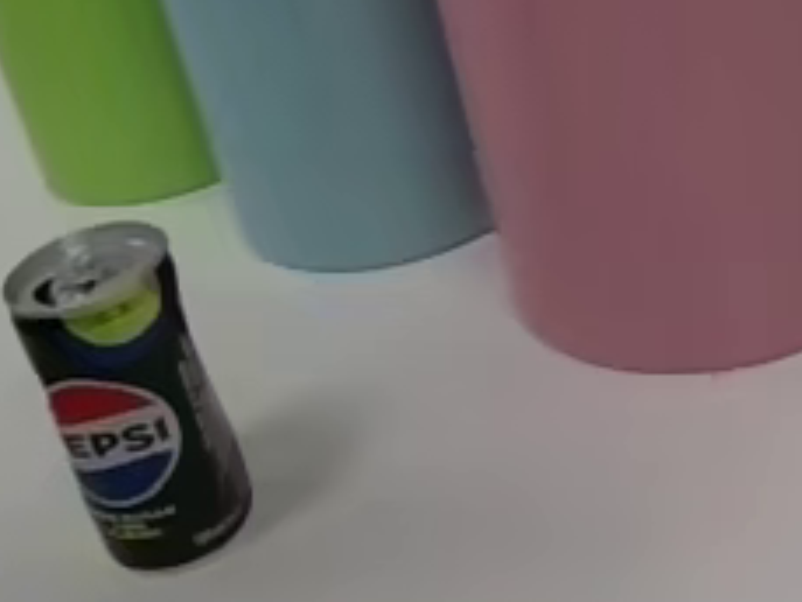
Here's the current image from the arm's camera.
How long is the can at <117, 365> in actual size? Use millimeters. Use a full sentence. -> A ruler laid along the can at <117, 365> would read about 112 mm.
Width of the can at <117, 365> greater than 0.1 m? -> no
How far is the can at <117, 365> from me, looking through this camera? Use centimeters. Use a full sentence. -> Along the camera's viewing axis, the can at <117, 365> is 40.9 cm out.
